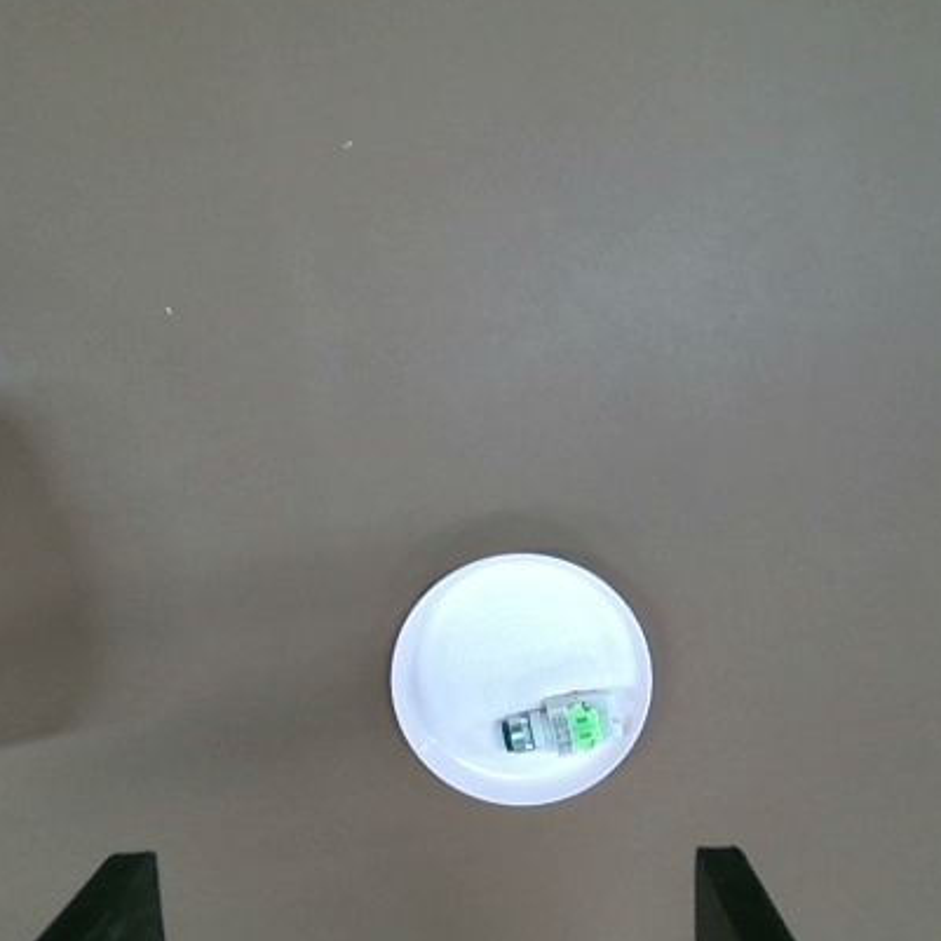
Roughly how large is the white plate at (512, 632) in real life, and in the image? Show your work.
Actual size ≈ 18.3 cm
Edge pixels: (393, 679), (651, 679)
Size in the image = 651 − 393 = 258 px
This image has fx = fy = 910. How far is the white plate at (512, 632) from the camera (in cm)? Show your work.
Distance from the camera = focal length × actual size / size in the image = 910 × 18.3 / 258 = 64.5 cm
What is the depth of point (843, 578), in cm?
64.5
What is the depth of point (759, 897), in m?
0.13
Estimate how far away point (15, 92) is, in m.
0.60
